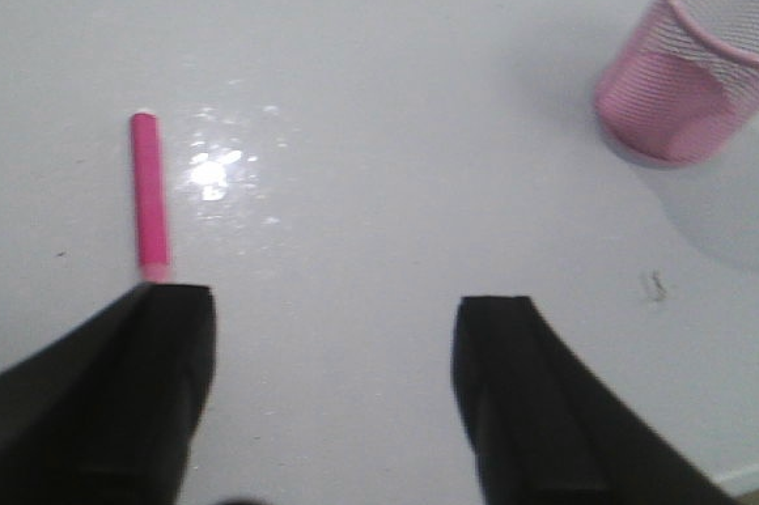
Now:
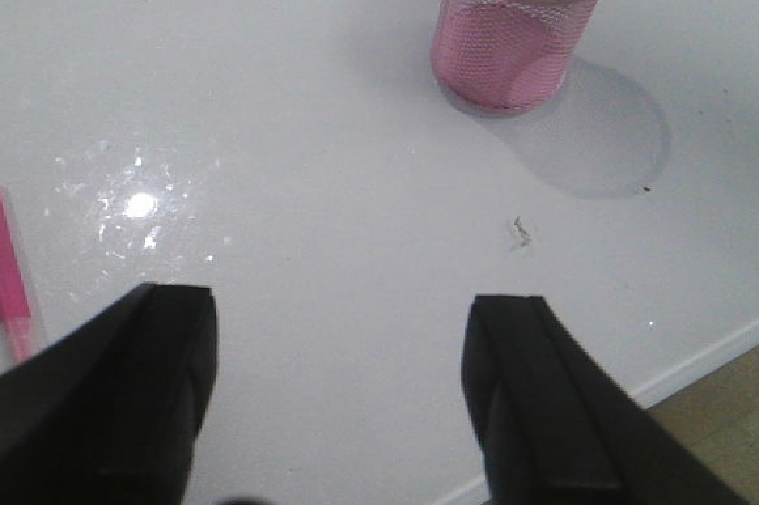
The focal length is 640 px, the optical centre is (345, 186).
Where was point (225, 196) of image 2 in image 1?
[364, 188]
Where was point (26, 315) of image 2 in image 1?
[163, 263]
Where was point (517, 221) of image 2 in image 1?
[655, 275]
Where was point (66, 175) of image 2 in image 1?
[218, 137]
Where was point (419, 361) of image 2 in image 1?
hidden
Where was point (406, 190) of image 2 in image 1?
[544, 220]
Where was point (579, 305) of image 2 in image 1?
[708, 375]
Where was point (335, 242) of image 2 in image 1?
[465, 256]
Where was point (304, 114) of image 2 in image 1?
[452, 124]
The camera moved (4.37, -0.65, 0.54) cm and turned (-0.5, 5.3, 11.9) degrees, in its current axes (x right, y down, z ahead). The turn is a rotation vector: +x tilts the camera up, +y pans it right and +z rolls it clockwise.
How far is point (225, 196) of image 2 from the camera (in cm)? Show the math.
In image 1: (364, 188)
Lens distortion: small
Without the rotation = (364, 188) rotated by (0.5, -5.3, -11.9) degrees = (305, 185)
Parallax in x = 305 − 225 = 80 px
Pixels from centre = 305 − 345 = -40 px
Depth = (focal length × move right − pixels from centre × move ahead) ÷ parallax = (640 × 4.37 − (-40) × 0.54) ÷ 80 = (2796.8 − (-21.6)) ÷ 80 = 2818.4 ÷ 80 = 35.2 cm
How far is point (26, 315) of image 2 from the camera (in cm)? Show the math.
In image 1: (163, 263)
Lens distortion: small
Without the rotation = (163, 263) rotated by (0.5, -5.3, -11.9) degrees = (118, 303)
Parallax in x = 118 − 26 = 92 px
Pixels from centre = 118 − 345 = -227 px
Depth = (focal length × move right − pixels from centre × move ahead) ÷ parallax = (640 × 4.37 − (-227) × 0.54) ÷ 92 = (2796.8 − (-122.58)) ÷ 92 = 2919.38 ÷ 92 = 31.7 cm
